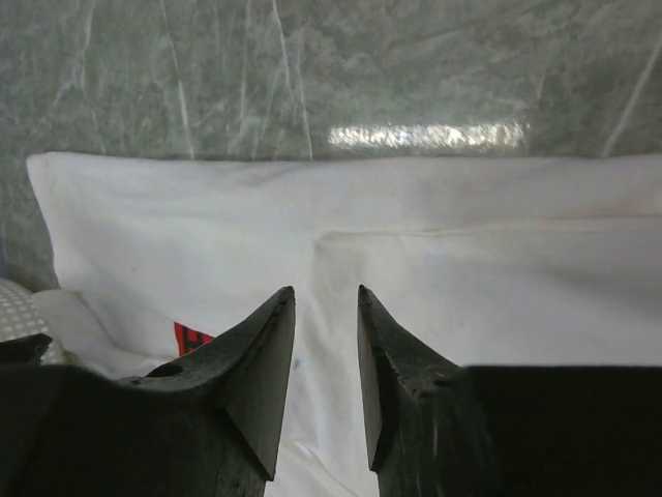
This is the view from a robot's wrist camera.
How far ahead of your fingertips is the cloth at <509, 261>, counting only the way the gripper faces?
29 mm forward.

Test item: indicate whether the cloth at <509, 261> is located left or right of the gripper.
Right, no doubt.

